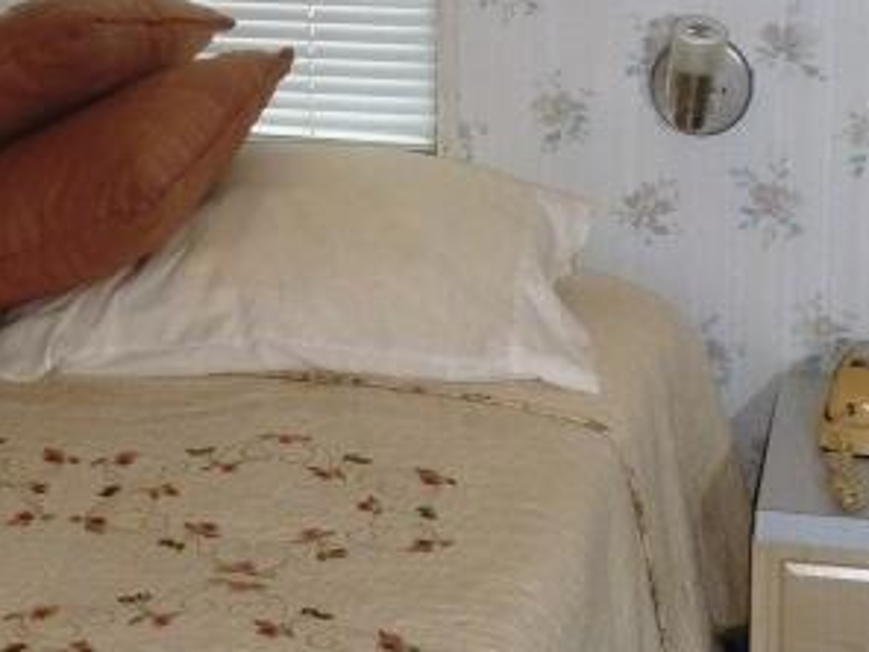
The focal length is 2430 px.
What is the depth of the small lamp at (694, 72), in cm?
267.2
